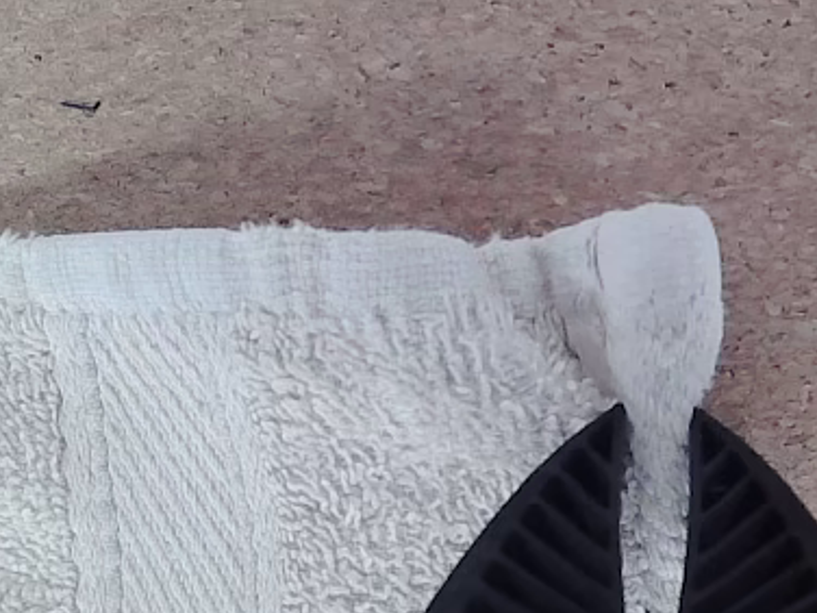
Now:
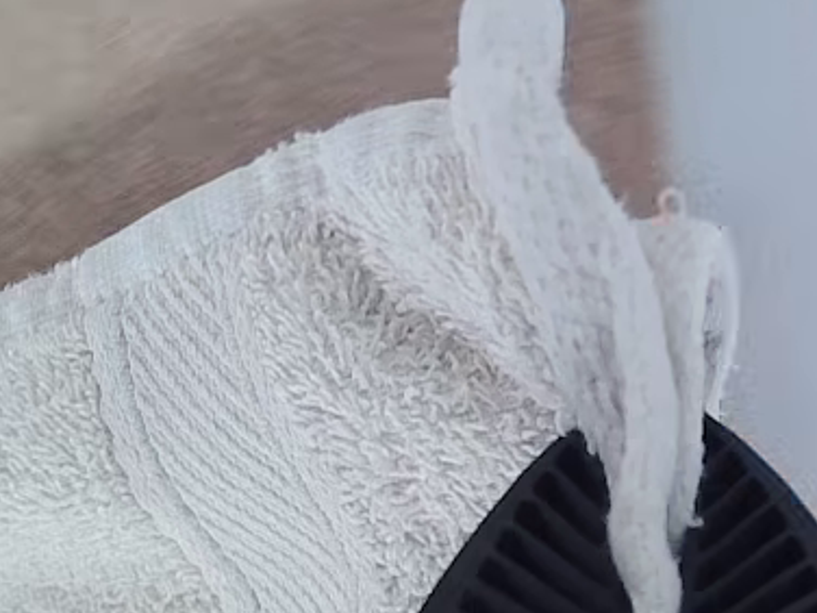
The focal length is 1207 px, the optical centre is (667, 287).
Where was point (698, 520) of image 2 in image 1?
moved
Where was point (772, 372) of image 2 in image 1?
out of view
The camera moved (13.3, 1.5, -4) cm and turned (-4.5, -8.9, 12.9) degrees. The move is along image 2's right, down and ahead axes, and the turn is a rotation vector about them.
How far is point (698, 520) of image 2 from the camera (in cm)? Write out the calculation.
Same point in image 1: it moved, so can't triangulate
Depth ≈ 12.9 cm
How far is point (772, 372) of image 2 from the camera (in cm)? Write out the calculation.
Same point in image 1: out of view, so can't triangulate
Depth ≈ 15.0 cm
